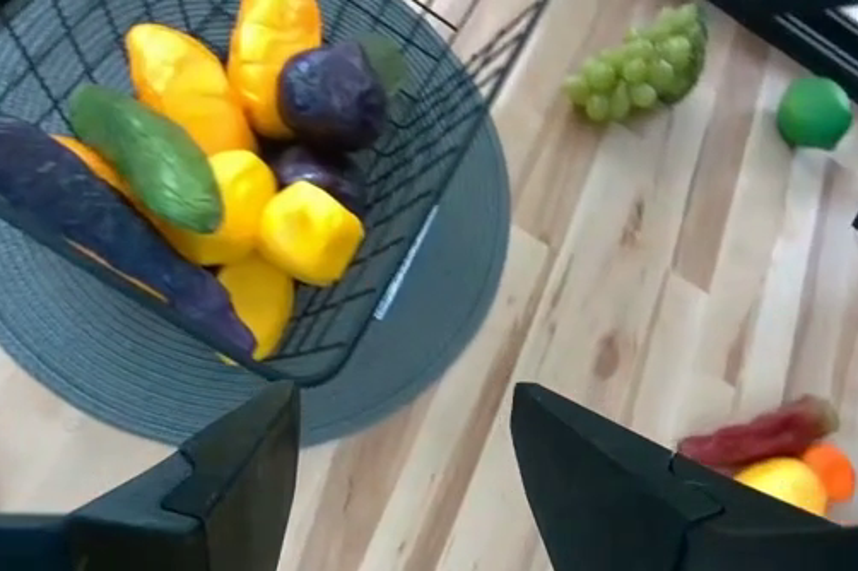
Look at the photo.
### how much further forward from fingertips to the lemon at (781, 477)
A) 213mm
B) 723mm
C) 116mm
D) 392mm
A

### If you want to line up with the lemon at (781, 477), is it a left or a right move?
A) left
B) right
B

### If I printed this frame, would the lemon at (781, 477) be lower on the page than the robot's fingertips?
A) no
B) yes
B

